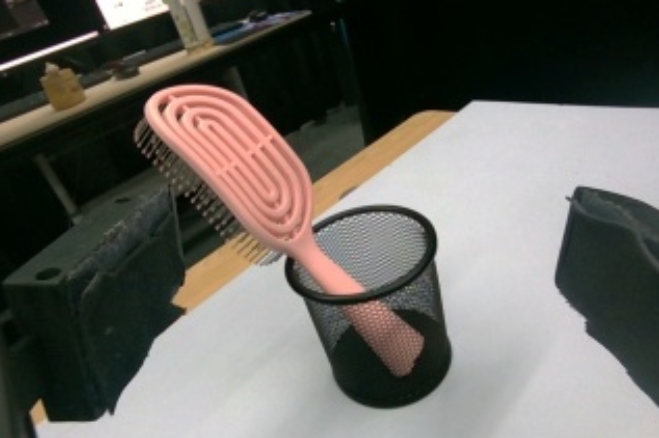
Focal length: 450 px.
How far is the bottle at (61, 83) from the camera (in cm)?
104.1
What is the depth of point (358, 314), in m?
0.241
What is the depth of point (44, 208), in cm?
143.9
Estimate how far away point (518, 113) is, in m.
0.584
